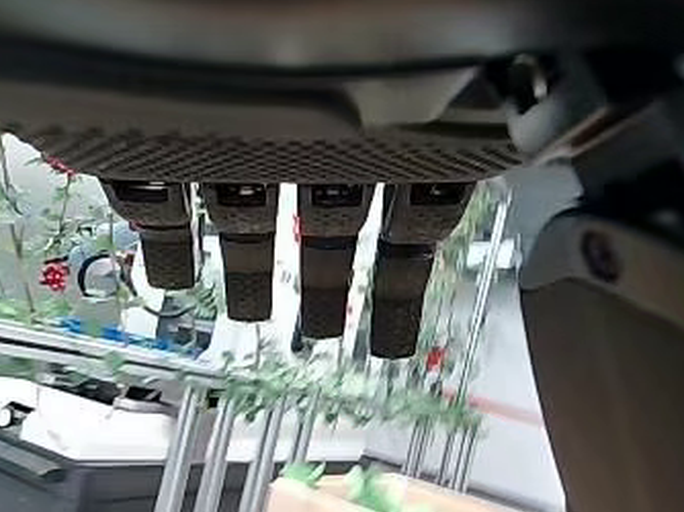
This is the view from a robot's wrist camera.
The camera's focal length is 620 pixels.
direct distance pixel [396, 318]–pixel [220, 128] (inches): 5.0
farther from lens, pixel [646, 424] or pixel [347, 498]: pixel [347, 498]
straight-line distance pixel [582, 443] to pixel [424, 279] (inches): 3.6
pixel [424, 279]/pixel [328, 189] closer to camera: pixel [328, 189]
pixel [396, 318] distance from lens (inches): 7.3
